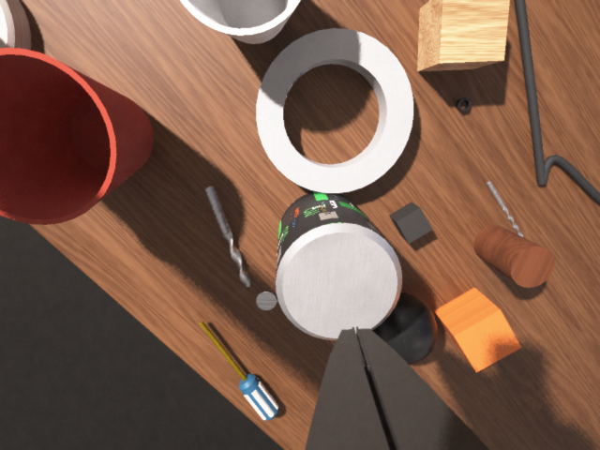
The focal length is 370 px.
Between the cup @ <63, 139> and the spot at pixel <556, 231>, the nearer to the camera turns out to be the cup @ <63, 139>.
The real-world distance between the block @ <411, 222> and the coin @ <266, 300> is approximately 14.1 centimeters.
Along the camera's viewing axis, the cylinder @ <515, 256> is 27.2 centimeters out.
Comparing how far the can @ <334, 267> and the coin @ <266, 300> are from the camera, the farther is the coin.
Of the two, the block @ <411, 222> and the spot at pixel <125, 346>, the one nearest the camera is the block @ <411, 222>.
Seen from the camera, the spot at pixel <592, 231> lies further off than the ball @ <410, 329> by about 4.4 centimeters.
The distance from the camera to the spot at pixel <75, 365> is 64.9 centimeters.
